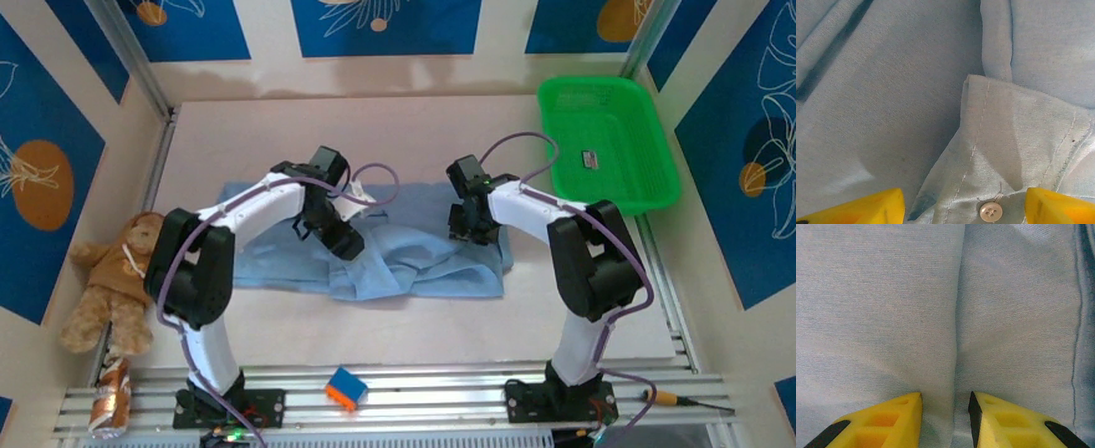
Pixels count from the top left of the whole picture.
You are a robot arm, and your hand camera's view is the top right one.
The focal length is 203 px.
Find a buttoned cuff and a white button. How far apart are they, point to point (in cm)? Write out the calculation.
Buttoned cuff: at (1012, 149), depth ≈ 8.7 cm
White button: at (991, 211), depth ≈ 9.2 cm
Gap in the image plane ≈ 3.0 cm
Depth gap = 9.2 - 8.7 = 0.5 cm
Distance = √(gap in the image plane² + depth gap²) = √(3.0² + 0.5²) = 3.0 cm
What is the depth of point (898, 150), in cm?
11.3
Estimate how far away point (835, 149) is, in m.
0.11
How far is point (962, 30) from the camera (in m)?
0.10
